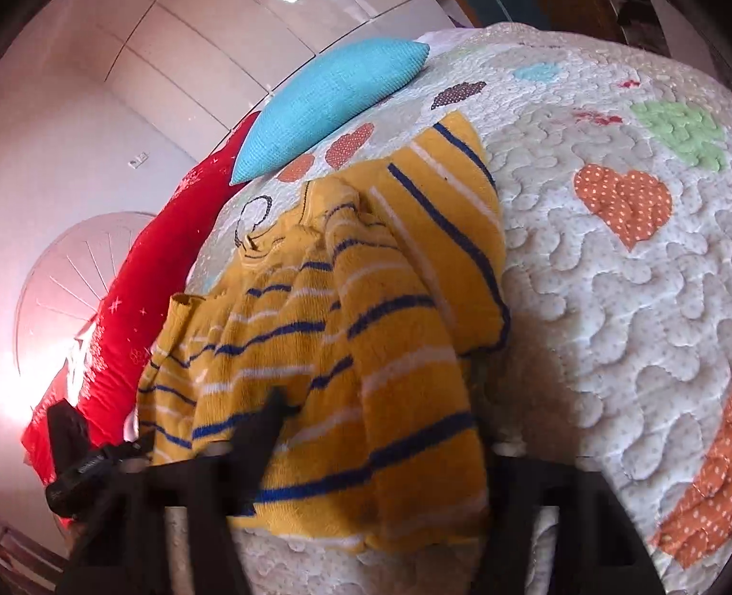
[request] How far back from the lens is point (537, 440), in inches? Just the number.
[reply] 3.2
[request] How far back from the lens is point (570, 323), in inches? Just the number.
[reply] 3.8
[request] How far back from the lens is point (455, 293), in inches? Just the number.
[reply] 4.4
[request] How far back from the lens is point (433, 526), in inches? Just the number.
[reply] 2.3
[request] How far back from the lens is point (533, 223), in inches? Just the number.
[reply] 5.1
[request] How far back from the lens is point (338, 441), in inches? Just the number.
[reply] 3.5
